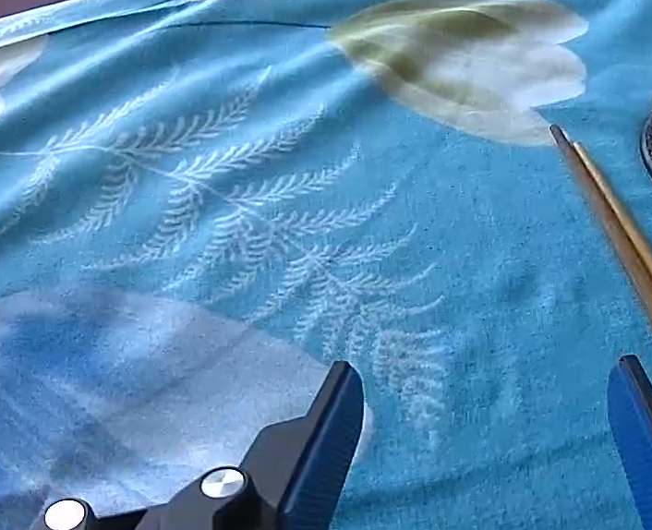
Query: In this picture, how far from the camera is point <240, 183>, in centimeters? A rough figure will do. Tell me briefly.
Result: The z-distance from the camera to point <240, 183> is 20 centimeters.
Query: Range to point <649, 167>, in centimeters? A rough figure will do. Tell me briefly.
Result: The range from the camera to point <649, 167> is 19 centimeters.
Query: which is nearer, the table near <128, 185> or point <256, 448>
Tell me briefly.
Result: Of the table near <128, 185> and point <256, 448>, the lower depth value goes to point <256, 448>.
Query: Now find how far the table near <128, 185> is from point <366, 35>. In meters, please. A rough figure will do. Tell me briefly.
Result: A straight line from point <366, 35> to the table near <128, 185> would be 0.13 meters long.
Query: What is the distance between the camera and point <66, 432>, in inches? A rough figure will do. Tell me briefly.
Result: The z-distance from the camera to point <66, 432> is 6 inches.
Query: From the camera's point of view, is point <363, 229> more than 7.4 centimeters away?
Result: yep
